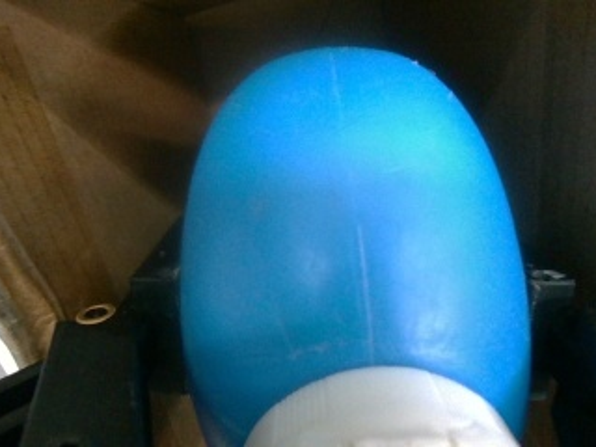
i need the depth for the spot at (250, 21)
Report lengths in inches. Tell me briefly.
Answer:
It's about 7in away.
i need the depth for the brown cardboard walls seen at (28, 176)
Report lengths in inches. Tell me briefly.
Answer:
It's about 3in away.
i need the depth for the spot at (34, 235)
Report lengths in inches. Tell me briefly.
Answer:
It's about 3in away.
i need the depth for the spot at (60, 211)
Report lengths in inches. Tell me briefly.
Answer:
It's about 3in away.
